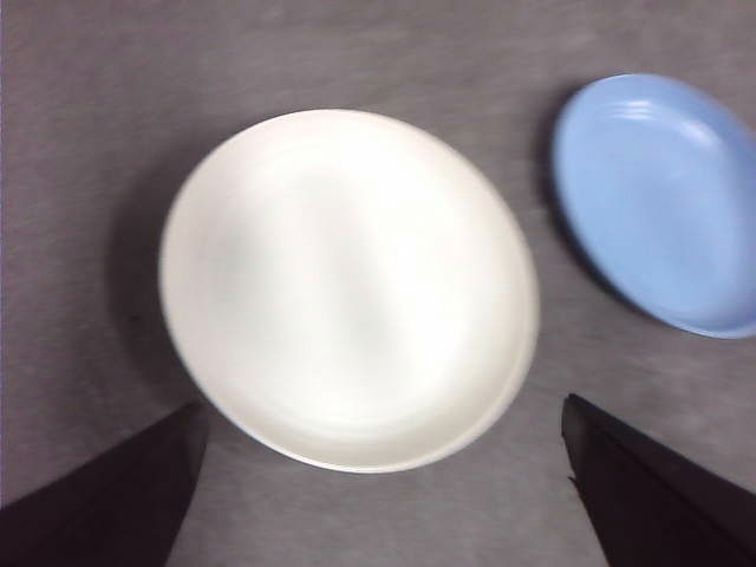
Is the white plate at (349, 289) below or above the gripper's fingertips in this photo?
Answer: above
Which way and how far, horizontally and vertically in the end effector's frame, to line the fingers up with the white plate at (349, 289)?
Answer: 2.3 centimetres left and 4.0 centimetres down
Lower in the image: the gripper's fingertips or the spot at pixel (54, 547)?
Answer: the spot at pixel (54, 547)
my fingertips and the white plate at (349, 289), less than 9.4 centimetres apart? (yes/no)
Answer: no
